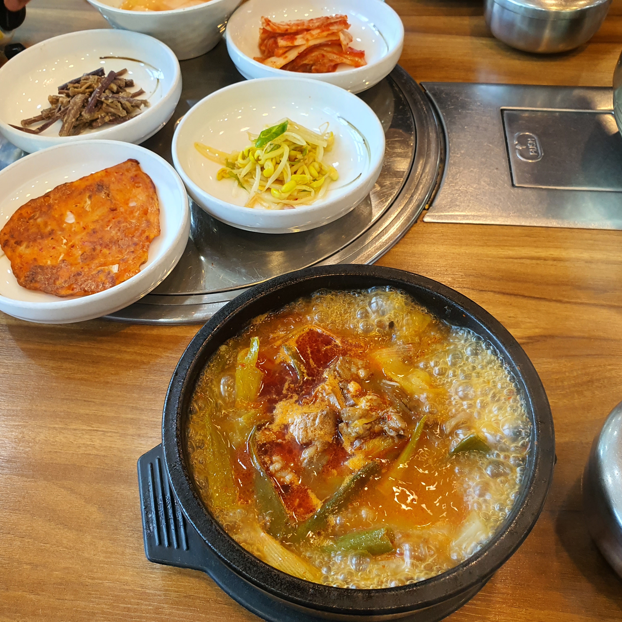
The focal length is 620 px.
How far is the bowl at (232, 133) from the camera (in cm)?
44.0
